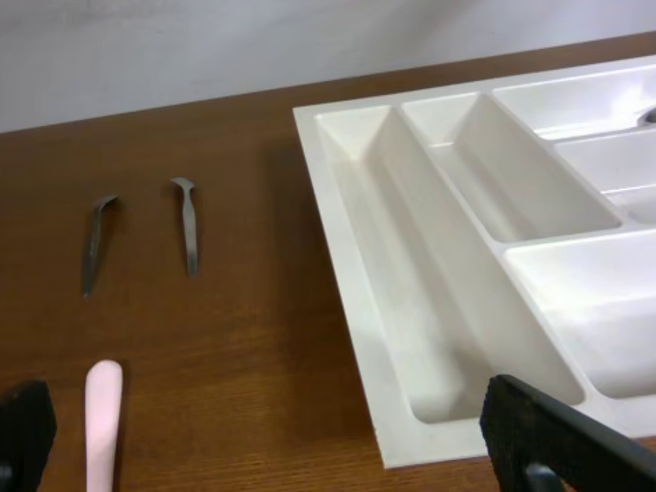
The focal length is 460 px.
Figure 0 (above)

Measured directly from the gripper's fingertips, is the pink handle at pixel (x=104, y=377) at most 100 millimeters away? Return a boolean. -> false
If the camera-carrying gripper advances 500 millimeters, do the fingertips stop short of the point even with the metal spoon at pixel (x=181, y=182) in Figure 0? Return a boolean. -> false
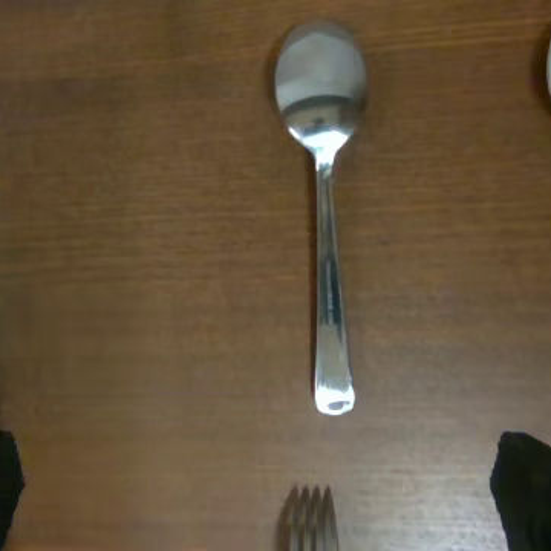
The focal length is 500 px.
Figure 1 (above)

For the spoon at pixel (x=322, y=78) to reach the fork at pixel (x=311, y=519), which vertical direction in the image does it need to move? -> down
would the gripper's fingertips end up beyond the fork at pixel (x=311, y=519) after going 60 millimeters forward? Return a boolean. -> false
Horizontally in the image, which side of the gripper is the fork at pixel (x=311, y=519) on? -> right
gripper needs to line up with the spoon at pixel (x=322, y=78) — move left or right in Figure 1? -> right
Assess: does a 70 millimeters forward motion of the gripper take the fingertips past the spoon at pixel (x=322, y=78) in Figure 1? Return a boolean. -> false
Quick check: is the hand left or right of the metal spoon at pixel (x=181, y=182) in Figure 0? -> right
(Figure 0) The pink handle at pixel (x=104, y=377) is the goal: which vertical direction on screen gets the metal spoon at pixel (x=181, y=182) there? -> down
